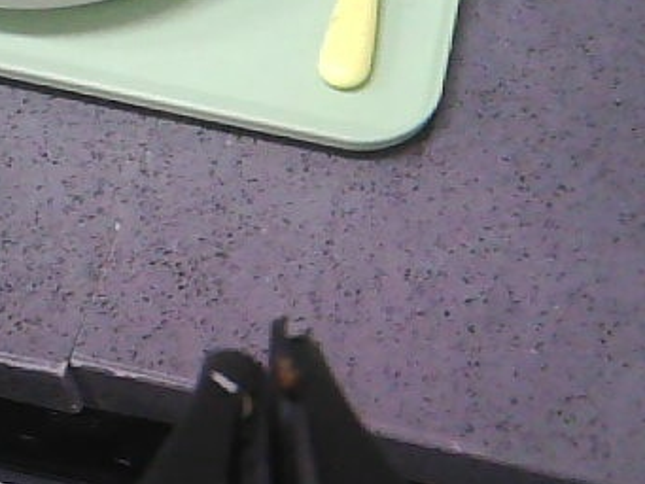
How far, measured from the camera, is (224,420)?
0.09 m

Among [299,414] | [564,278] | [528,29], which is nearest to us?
[299,414]

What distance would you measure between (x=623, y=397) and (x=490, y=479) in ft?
0.17

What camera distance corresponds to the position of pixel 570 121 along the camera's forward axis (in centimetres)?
39.3

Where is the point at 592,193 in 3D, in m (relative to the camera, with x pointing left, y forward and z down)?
(-0.105, 0.375, -0.019)

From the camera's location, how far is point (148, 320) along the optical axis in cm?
33.4

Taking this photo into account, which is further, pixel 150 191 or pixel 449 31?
pixel 449 31

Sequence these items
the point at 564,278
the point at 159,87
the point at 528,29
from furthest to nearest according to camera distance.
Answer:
the point at 528,29
the point at 159,87
the point at 564,278

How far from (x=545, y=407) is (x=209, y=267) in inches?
4.99

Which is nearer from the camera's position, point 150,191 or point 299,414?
point 299,414

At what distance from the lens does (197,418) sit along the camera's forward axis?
0.309ft

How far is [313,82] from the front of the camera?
15.46 inches

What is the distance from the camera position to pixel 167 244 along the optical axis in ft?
1.15

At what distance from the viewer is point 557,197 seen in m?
0.37

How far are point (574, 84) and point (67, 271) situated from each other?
0.739ft

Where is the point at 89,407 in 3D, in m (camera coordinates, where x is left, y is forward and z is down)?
(0.085, 0.343, 0.061)

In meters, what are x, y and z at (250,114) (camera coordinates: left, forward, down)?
(0.029, 0.370, -0.051)

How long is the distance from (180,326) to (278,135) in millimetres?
93

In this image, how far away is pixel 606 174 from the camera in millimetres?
380

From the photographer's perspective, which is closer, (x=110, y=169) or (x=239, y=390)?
(x=239, y=390)

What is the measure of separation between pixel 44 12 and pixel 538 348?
252mm

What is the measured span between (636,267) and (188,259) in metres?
0.17

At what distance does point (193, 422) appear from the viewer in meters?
0.09
